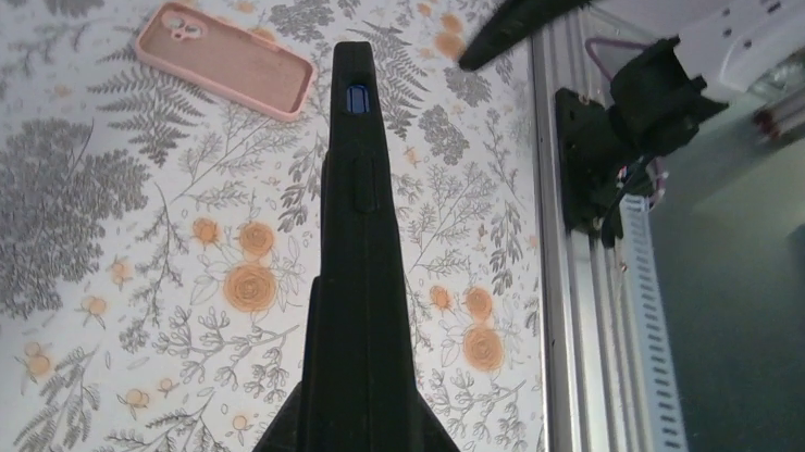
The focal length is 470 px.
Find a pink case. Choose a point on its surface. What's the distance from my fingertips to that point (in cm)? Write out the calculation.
Where the fingertips would meet: at (354, 406), depth: about 9.5 cm
Pink case: at (224, 59), depth: about 43.2 cm
Forward = object depth - fingertip depth = 43.2 - 9.5 = 33.7 cm
Right of the fingertips: about -11.3 cm
Down from the fingertips: about -19.8 cm
Total distance = sqrt(forward^2 + right^2 + down^2) = sqrt(33.7^2 + (-11.3)^2 + (-19.8)^2) = 40.7 cm
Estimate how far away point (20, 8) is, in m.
0.387
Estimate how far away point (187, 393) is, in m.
0.312
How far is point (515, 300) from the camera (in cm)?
43.6
